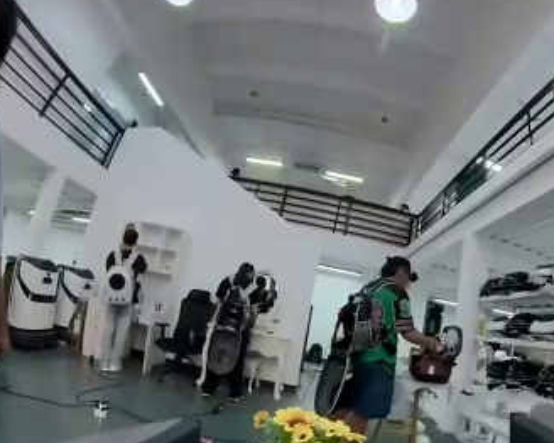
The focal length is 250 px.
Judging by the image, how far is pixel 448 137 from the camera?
13.843 feet

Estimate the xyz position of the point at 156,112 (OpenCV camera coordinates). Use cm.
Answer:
(-249.5, -225.9, 537.5)

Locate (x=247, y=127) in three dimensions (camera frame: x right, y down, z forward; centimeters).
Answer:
(-76.0, -226.8, 652.2)

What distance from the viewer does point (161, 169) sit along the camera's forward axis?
3.90 meters

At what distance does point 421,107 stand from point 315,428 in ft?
18.77

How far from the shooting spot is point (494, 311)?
1.86 metres

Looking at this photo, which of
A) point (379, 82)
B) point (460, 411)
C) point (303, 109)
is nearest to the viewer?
point (460, 411)

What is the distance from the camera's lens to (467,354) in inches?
71.06

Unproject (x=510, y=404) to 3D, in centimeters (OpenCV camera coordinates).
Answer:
(200.4, 154.2, 118.7)

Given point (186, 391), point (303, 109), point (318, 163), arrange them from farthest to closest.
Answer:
point (318, 163) > point (303, 109) > point (186, 391)

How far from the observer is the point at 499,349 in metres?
1.67

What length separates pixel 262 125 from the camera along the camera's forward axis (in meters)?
6.36

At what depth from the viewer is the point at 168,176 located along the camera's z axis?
152.33 inches

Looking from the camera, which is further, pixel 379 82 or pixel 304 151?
pixel 304 151

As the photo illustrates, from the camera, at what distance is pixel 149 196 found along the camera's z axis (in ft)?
12.38

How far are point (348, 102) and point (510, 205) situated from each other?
13.650 feet

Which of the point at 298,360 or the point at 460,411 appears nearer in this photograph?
the point at 460,411

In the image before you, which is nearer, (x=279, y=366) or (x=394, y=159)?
(x=279, y=366)

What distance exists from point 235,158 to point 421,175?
4622 millimetres

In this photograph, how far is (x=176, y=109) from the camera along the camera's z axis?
5385 mm

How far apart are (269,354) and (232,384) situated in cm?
60.7

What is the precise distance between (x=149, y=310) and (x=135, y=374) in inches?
33.32

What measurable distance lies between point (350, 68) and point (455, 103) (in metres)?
1.99
